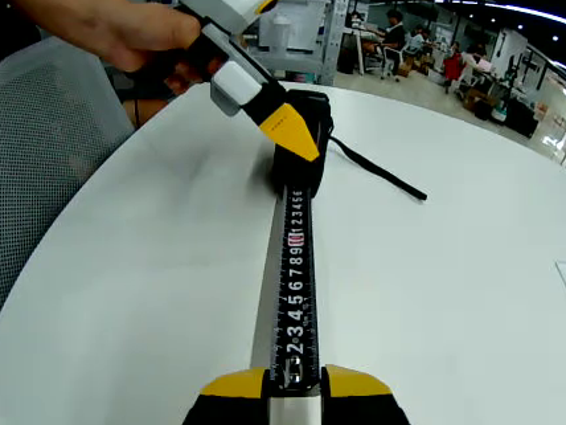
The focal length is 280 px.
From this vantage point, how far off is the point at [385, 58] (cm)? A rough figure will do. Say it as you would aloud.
three hundred eighty-four centimetres
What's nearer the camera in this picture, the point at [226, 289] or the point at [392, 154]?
the point at [226, 289]
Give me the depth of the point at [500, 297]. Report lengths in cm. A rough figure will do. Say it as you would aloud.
nineteen centimetres
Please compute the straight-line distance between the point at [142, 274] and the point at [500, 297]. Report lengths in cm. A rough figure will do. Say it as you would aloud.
thirty-one centimetres
